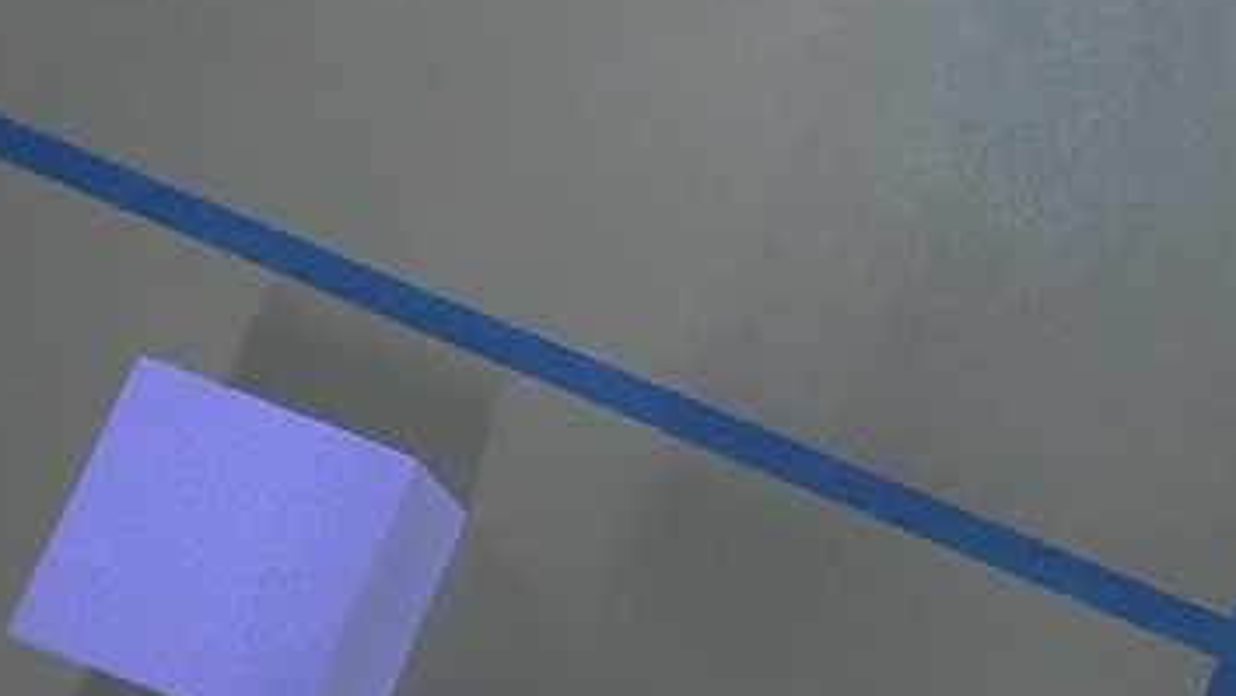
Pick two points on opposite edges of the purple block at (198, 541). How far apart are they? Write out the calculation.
Physical size ≈ 7.6 cm
Edge pixels: (75, 495), (418, 625)
Apparent size = √((418 − 75)² + (625 − 495)²) = 367 px
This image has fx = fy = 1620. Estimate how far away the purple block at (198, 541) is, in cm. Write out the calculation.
Depth = focal length × physical size / apparent size = 1620 × 7.6 / 367 = 33.5 cm
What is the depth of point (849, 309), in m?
0.40
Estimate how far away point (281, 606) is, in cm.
31.7
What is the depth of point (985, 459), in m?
0.39
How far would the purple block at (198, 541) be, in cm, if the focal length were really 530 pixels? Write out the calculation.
Depth = focal length × physical size / apparent size = 530 × 7.6 / 367 = 11.0 cm
